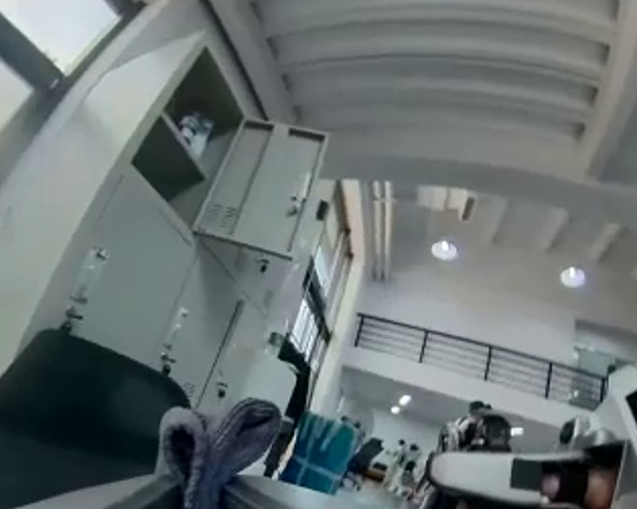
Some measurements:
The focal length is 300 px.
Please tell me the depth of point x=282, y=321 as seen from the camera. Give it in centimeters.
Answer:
roughly 144.8 centimeters
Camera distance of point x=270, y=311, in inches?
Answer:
roughly 51.0 inches
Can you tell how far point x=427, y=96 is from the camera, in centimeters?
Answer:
roughly 199.2 centimeters
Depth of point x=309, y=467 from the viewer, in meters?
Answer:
roughly 2.256 meters
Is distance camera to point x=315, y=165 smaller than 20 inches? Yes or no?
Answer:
no
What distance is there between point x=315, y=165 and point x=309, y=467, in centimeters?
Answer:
roughly 240.7 centimeters
